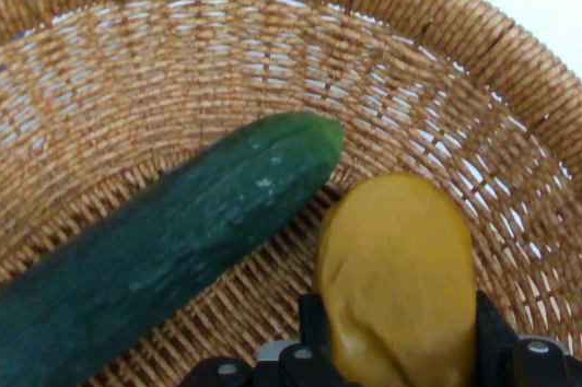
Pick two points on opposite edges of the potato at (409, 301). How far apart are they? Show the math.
Real span ≈ 4.2 cm
Edges: (323, 301), (475, 301)
Span in pixels = 475 − 323 = 152 px
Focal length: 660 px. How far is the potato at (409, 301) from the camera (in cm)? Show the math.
Depth = focal length × real span ÷ span in pixels = 660 × 4.2 ÷ 152 = 18.2 cm
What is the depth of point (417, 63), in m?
0.222
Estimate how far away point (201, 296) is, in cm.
24.3
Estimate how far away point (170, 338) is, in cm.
23.9
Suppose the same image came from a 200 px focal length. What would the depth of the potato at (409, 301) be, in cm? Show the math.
Depth = focal length × real span ÷ span in pixels = 200 × 4.2 ÷ 152 = 5.5 cm
